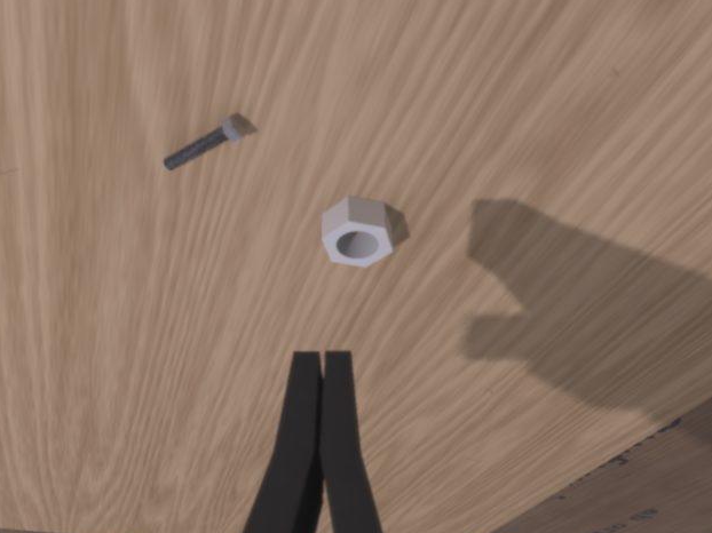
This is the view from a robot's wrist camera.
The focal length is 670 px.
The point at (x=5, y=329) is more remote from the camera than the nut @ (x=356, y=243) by 0.04 m.
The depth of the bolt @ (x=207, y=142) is 0.17 m.
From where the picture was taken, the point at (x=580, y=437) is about 0.33 m away.
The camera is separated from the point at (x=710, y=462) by 0.37 m.
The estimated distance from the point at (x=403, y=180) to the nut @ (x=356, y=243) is 0.03 m.
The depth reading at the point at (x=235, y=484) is 0.38 m.
